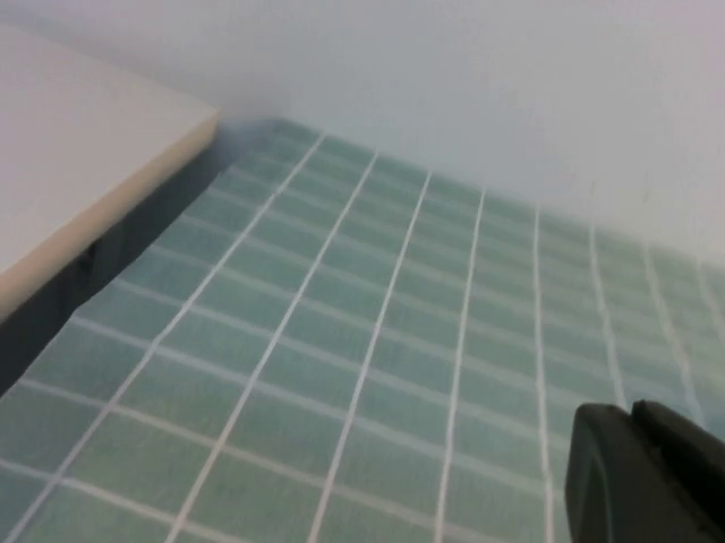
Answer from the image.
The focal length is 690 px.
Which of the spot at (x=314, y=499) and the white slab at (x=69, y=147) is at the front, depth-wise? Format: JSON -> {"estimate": "spot at (x=314, y=499)"}
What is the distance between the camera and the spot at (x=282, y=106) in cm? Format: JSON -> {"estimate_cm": 55.4}
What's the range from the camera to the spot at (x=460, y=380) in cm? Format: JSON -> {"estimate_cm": 35.6}
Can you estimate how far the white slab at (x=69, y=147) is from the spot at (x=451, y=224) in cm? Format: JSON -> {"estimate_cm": 25.8}
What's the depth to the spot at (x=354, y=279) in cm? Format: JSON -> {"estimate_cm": 40.3}
